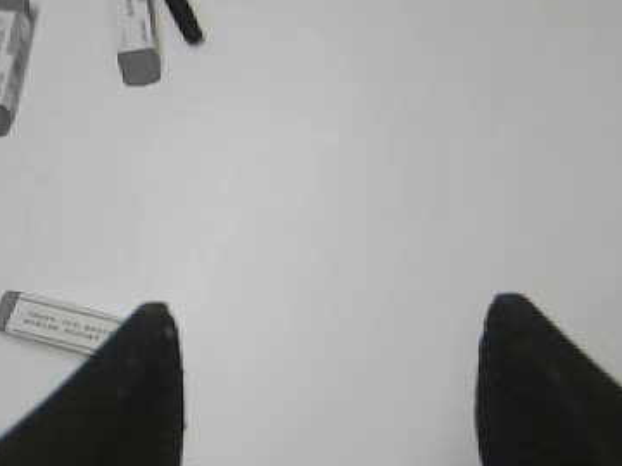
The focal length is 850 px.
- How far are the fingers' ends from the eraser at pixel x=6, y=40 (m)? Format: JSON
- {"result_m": 0.284}
